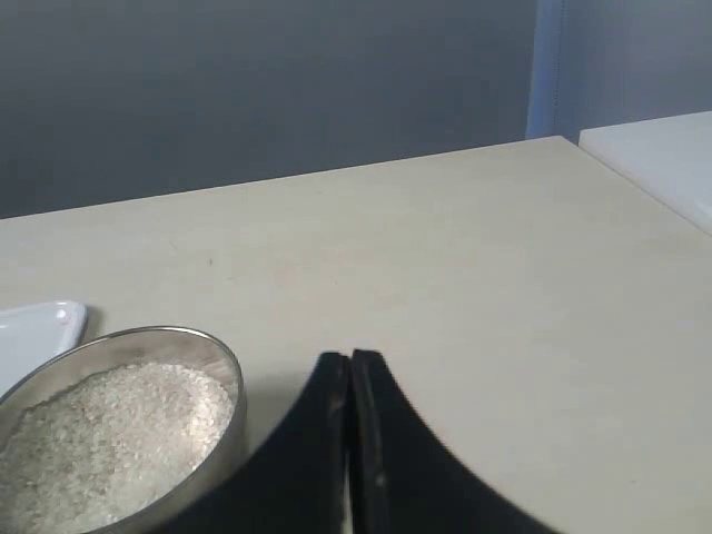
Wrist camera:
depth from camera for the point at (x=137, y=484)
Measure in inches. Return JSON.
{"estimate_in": 10.4}
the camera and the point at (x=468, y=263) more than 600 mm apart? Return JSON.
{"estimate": false}
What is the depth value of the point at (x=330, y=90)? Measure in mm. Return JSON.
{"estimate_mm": 835}
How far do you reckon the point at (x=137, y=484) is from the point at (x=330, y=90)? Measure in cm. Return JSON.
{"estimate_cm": 67.2}
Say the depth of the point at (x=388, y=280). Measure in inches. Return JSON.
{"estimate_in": 18.2}
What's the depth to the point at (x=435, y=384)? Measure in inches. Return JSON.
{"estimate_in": 14.1}
